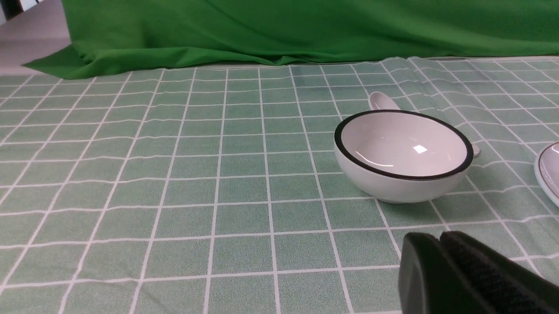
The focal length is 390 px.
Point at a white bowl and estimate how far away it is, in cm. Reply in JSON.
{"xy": [404, 155], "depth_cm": 36.7}
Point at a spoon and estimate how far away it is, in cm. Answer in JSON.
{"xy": [381, 101], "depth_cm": 46.7}
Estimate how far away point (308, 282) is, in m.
0.28
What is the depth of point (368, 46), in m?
0.62
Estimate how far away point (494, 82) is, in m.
0.56
